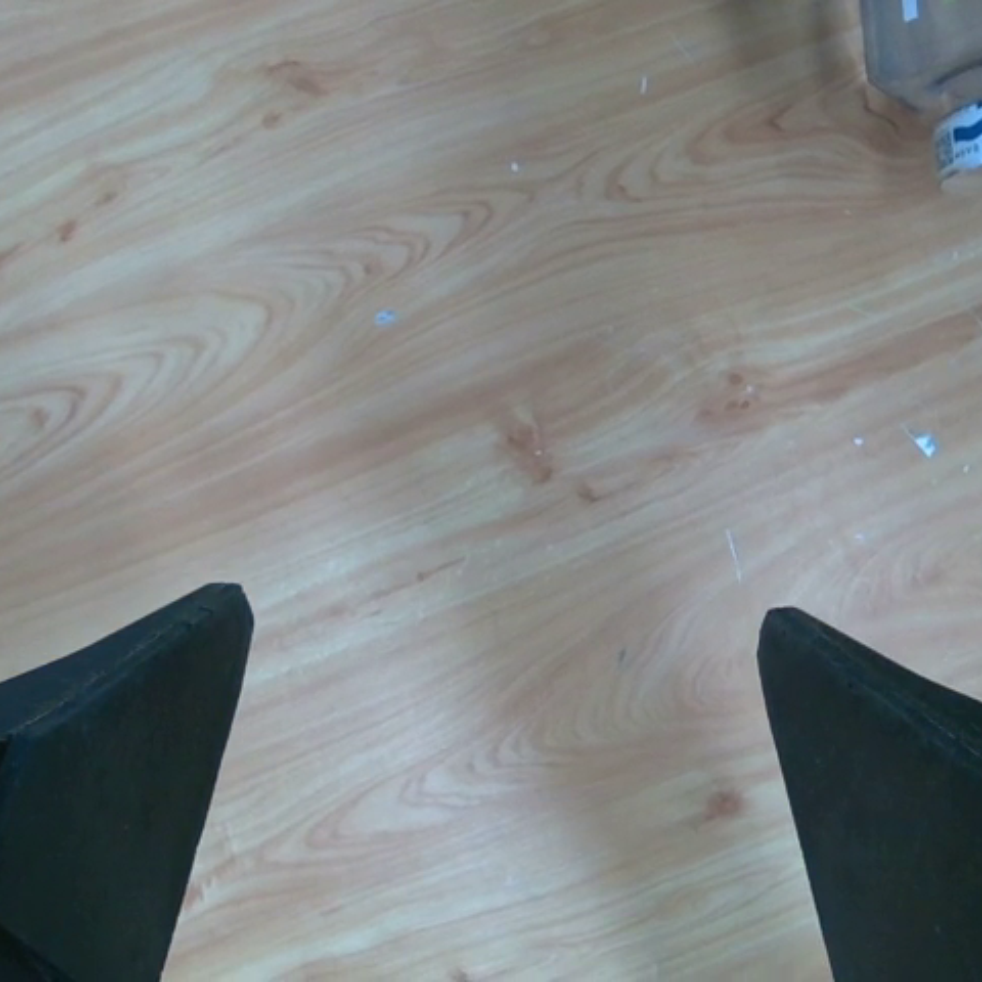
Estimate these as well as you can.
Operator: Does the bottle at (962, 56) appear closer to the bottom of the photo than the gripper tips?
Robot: no
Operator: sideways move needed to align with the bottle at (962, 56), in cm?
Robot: right: 14.5 centimeters
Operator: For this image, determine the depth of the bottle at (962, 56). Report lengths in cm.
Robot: 28.3 centimeters
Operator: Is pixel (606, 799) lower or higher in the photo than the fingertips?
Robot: lower
